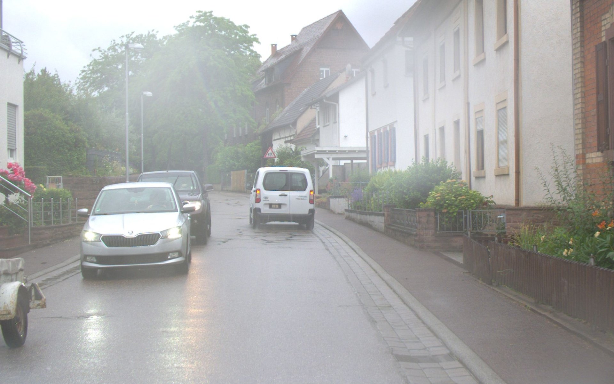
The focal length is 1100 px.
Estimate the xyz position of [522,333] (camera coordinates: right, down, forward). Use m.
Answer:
(2.09, 1.39, 10.52)

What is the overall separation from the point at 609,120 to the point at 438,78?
62.9ft

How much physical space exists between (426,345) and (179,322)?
9.07ft

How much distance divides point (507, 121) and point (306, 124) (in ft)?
174

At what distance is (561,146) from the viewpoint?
20.8 m

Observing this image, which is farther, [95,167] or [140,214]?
[95,167]

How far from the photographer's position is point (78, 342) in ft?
33.6

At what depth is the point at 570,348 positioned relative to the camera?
9.47 meters

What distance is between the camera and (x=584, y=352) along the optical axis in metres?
9.16

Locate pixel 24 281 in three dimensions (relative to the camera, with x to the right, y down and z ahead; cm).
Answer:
(-264, 87, 1030)

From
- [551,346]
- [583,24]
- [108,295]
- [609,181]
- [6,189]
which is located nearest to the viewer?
[551,346]

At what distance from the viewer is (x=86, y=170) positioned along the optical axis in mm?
35671

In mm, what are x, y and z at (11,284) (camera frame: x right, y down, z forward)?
(-2653, 861, 9904)

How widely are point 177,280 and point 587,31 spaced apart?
7.27m

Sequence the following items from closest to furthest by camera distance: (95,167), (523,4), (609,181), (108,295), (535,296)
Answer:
(535,296)
(108,295)
(609,181)
(523,4)
(95,167)

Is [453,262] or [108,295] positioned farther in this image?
[453,262]

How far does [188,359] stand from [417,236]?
1394 centimetres

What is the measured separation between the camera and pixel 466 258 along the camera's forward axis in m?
19.7

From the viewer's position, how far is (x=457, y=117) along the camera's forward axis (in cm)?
3079

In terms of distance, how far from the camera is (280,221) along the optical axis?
101ft

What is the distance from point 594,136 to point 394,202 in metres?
12.6

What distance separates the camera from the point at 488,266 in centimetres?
1514

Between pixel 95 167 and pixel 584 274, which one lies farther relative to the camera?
pixel 95 167
